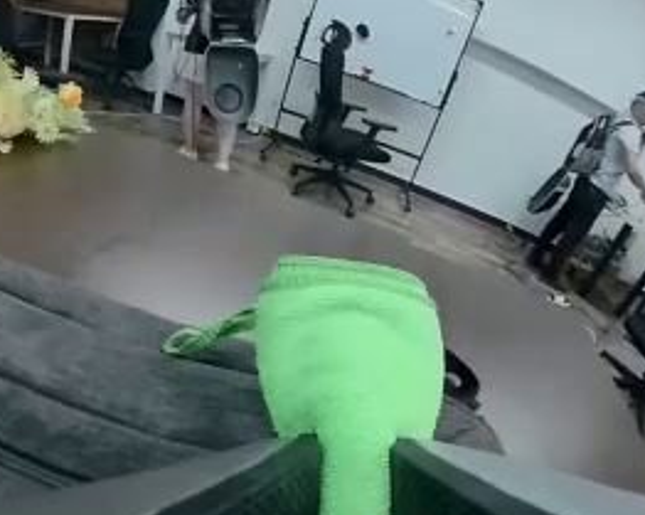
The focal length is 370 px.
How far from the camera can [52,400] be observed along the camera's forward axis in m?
0.145

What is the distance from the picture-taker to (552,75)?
2.454 m

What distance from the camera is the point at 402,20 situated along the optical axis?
2.376 m

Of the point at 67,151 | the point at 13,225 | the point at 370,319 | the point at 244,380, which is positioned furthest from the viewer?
the point at 67,151

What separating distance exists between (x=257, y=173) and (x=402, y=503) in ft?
8.597

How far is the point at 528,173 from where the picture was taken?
288.3 centimetres

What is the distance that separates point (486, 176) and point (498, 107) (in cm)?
59.7

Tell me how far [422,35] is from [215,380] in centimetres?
287.7

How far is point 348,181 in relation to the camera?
2706 millimetres

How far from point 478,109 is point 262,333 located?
3.203m

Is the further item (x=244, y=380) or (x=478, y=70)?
(x=478, y=70)

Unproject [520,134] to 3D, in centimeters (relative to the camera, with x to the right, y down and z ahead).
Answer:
(164.3, -103.8, 276.5)

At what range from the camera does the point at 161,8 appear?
2.729 m

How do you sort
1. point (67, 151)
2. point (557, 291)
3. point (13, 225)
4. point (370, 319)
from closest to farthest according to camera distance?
1. point (370, 319)
2. point (13, 225)
3. point (67, 151)
4. point (557, 291)

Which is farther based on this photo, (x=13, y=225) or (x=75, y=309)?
(x=13, y=225)

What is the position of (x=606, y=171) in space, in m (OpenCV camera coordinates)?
(1.846, -0.569, 1.999)

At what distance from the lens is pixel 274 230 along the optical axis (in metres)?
0.441

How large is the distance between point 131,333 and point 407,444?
0.150m

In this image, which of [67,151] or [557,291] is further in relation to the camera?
[557,291]

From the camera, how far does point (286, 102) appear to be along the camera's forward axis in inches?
119.57

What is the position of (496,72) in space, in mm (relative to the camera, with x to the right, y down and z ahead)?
(1370, -1490, 2605)

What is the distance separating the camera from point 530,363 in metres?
0.365

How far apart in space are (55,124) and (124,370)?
45.7cm
